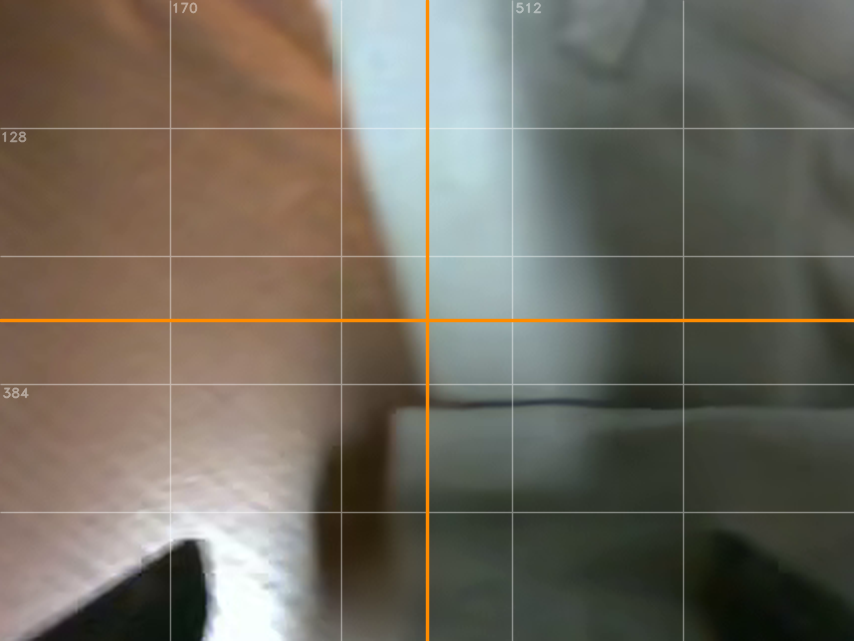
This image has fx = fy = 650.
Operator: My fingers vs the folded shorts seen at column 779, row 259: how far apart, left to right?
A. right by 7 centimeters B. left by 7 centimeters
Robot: A
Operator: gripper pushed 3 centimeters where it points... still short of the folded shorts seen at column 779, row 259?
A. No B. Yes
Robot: B
